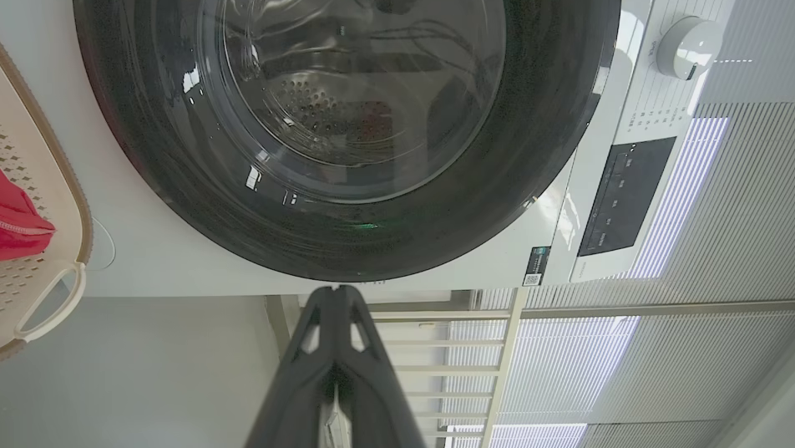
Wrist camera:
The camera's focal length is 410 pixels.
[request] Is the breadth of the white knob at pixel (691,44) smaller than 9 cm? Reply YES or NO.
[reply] YES.
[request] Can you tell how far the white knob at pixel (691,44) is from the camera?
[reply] About 39.2 cm.
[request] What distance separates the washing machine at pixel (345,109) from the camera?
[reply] About 47.3 cm.
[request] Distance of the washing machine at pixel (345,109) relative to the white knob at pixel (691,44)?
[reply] About 35.7 cm.
